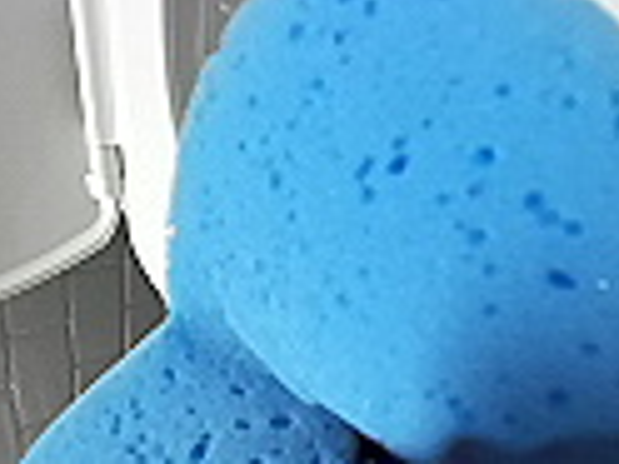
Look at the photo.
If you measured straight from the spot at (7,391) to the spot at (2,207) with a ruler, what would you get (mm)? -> roughly 471mm
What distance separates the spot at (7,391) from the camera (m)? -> roughly 0.650m
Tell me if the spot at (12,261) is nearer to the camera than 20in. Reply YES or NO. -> YES
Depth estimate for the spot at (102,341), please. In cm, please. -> roughly 73.3cm
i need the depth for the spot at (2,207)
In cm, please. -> roughly 31.9cm
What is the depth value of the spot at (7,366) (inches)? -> roughly 25.2in
